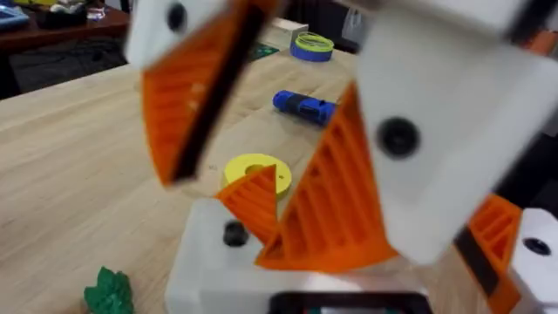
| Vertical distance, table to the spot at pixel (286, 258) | 19.1 centimeters |
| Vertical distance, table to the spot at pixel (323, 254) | 19.9 centimeters |
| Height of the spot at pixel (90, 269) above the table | 0.0 centimeters |
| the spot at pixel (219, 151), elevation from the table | 0.0 centimeters |
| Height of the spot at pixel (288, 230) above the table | 19.9 centimeters |
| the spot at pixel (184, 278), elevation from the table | 17.6 centimeters |
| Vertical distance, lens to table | 28.2 centimeters |
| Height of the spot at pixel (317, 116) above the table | 2.2 centimeters |
